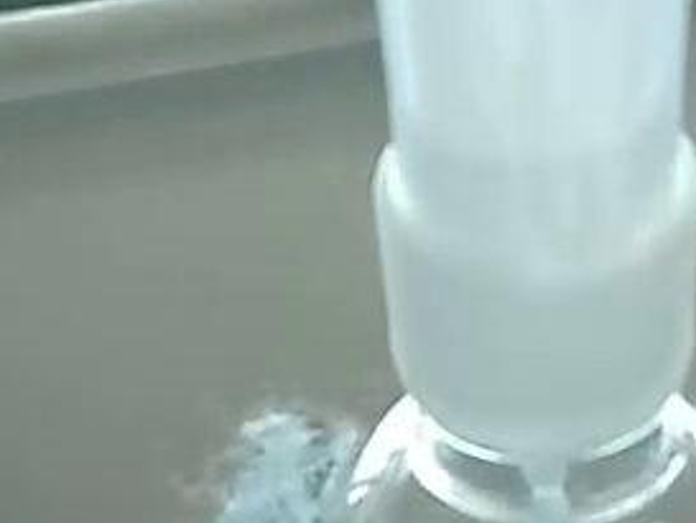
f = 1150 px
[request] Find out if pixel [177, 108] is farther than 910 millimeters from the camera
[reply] nope
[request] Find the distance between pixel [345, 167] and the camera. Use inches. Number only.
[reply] 17.5
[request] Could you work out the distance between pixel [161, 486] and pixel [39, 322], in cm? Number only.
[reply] 8.2
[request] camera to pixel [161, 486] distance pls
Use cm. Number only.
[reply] 46.8
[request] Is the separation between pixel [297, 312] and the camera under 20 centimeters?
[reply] nope
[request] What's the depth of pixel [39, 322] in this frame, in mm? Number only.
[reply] 447
